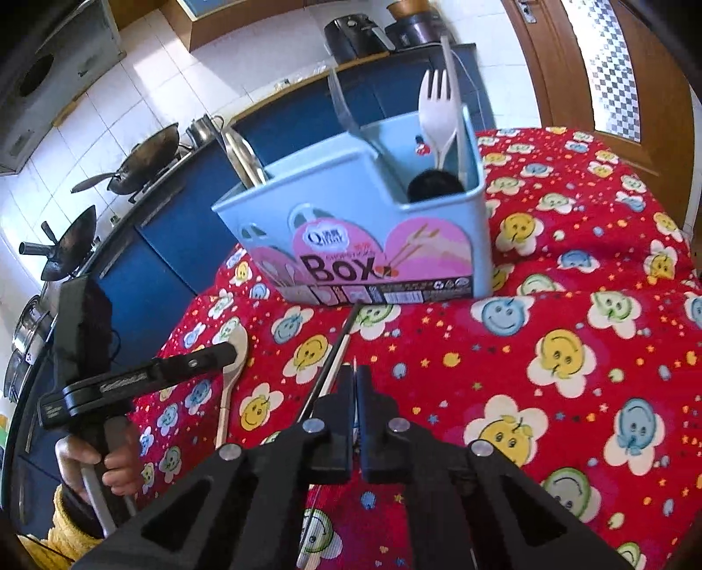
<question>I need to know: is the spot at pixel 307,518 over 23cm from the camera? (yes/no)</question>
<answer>no</answer>
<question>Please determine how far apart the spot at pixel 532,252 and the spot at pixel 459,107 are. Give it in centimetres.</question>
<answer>11.9cm</answer>
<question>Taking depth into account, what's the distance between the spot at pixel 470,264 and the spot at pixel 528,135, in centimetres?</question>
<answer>31.2cm</answer>
